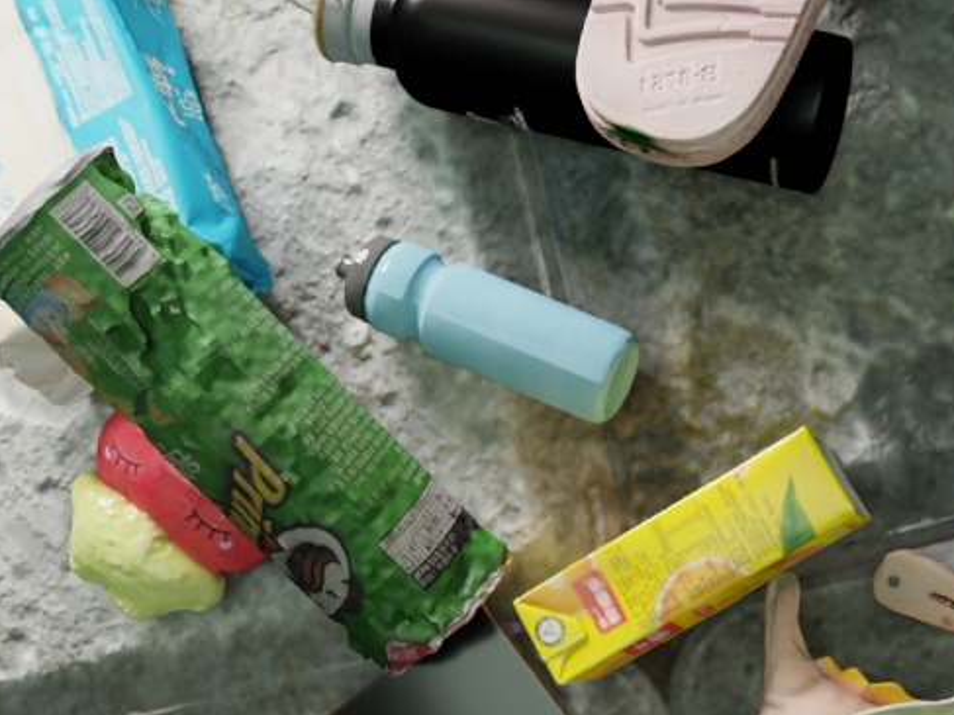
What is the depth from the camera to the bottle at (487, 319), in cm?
73.2
